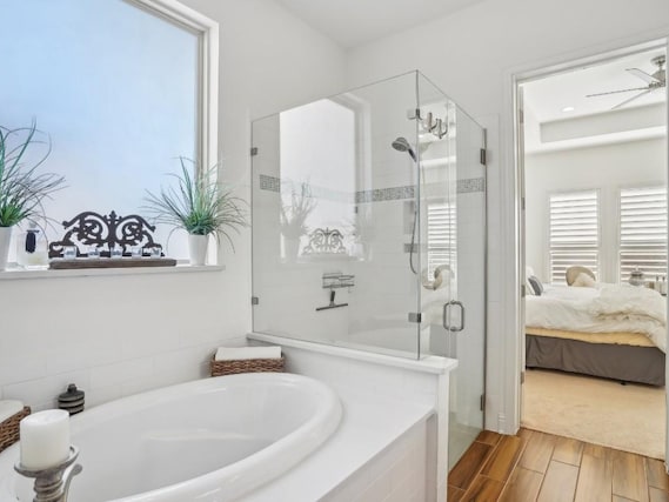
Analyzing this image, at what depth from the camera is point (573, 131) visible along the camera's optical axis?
6084 mm

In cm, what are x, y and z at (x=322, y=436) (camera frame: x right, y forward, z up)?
(-4, 148, -66)

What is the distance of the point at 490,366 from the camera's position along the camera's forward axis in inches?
111

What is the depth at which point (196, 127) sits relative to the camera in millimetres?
2379

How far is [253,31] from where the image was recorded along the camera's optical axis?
2607 mm

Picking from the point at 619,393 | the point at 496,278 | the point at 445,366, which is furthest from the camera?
the point at 619,393

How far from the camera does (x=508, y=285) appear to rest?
8.99 ft

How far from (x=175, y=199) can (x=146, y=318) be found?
657 mm

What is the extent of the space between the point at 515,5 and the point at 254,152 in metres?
1.96

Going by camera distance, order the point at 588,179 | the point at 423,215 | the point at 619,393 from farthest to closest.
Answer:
the point at 588,179, the point at 619,393, the point at 423,215

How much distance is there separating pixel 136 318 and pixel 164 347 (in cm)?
21

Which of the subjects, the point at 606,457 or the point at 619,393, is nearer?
the point at 606,457

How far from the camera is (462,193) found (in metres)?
2.62

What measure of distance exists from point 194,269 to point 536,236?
642 cm

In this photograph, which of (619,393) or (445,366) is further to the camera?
(619,393)

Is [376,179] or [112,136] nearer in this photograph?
[112,136]

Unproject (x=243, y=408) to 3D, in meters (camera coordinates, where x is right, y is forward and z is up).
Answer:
(-0.43, 1.97, -0.75)

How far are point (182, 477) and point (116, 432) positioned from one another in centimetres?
34

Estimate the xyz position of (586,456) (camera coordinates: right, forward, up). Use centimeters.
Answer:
(149, 248, -122)

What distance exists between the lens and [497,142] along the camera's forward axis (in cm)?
279

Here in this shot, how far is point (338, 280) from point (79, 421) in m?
1.55

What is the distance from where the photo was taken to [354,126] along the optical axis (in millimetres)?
2547

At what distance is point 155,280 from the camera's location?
6.63 feet
